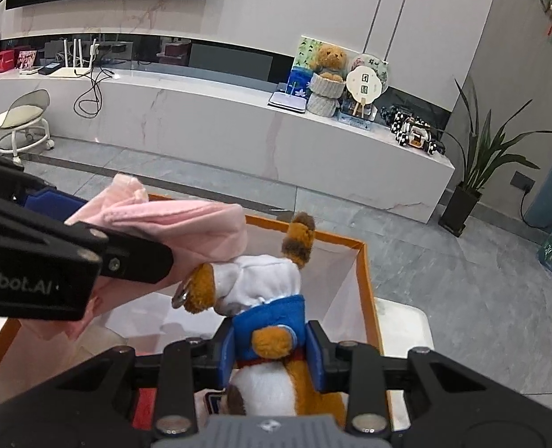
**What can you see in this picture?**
Black gripper fingers are around a white and brown plush toy at an open box, with a pink cloth-like item beside it and a long white ledge holding various items behind.

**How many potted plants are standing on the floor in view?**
Just one

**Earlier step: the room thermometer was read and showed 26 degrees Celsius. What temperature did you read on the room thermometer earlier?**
The room thermometer read 26 degrees Celsius.

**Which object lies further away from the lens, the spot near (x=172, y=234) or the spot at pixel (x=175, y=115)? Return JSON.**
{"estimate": "spot at pixel (x=175, y=115)"}

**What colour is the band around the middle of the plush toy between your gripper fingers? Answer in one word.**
Blue

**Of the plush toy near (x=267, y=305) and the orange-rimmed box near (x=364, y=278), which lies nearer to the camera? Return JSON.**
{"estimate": "plush toy"}

